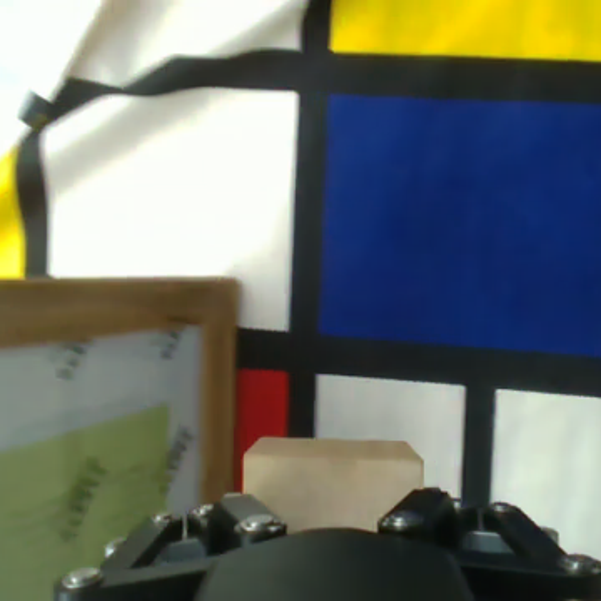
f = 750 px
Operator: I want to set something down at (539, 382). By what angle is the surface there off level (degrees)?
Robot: around 0 degrees
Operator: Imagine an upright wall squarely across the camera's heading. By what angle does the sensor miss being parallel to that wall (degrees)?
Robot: around 80 degrees
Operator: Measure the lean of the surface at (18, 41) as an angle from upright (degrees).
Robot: around 82 degrees
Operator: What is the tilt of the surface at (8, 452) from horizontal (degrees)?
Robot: around 77 degrees
